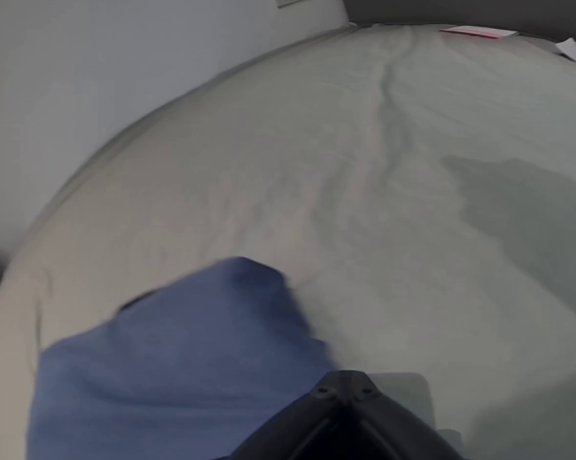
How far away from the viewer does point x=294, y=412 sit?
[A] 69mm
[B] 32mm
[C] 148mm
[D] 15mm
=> A
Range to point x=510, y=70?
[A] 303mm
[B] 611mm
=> A
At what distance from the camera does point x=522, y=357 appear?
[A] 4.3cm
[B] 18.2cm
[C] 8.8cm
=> C
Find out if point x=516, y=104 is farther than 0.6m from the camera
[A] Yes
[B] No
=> B
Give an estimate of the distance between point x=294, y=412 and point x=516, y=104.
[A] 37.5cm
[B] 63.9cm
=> A
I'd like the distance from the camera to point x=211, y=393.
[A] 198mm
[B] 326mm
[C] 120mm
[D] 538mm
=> C
